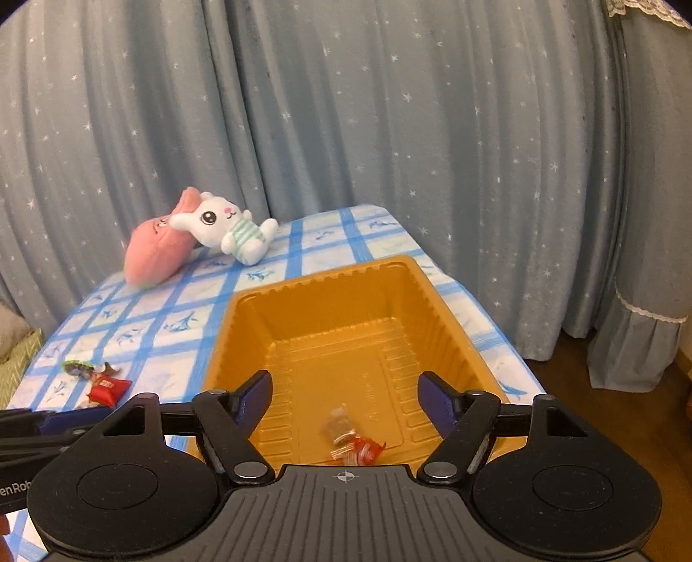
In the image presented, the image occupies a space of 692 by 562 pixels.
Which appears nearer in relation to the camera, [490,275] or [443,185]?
[443,185]

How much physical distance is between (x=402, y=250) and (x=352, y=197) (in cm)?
37.3

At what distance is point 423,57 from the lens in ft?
2.007

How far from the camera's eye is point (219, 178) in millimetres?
690

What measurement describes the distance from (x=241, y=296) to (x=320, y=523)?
0.334m

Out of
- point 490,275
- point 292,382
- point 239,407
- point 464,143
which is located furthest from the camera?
point 490,275

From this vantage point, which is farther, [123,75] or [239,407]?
[123,75]

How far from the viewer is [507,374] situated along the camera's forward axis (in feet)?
0.871

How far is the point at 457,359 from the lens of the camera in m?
0.224

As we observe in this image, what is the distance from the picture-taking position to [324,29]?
58.8 cm

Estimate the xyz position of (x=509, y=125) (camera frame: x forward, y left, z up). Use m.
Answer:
(0.760, -0.480, 0.511)

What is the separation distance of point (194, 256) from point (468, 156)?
774mm

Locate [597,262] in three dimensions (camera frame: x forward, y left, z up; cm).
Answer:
(94.9, -95.4, 14.2)

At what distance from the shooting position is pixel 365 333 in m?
0.362

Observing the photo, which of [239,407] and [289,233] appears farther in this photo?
[289,233]

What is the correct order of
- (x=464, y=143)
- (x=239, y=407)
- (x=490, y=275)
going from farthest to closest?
1. (x=490, y=275)
2. (x=464, y=143)
3. (x=239, y=407)

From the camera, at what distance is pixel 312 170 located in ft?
2.407

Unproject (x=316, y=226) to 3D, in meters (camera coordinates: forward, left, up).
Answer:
(0.692, 0.061, 0.158)

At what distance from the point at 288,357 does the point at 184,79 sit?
66.9 cm

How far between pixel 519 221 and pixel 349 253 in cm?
69.2

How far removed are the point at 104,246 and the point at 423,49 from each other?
3.355 feet

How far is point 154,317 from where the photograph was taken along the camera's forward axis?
0.478 meters

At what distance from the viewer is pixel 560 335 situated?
1.220 meters
